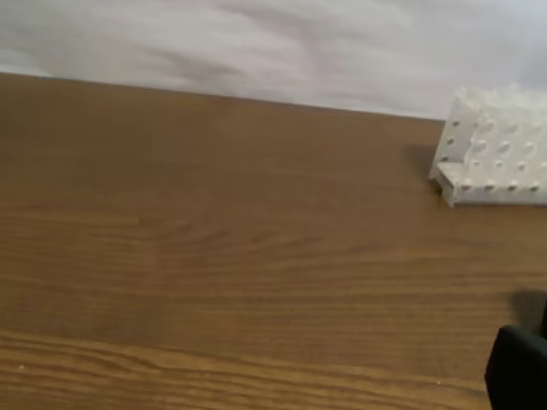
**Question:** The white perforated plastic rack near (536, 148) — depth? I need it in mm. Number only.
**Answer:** 442

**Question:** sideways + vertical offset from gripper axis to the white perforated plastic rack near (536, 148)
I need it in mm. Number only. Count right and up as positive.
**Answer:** [+251, -109]

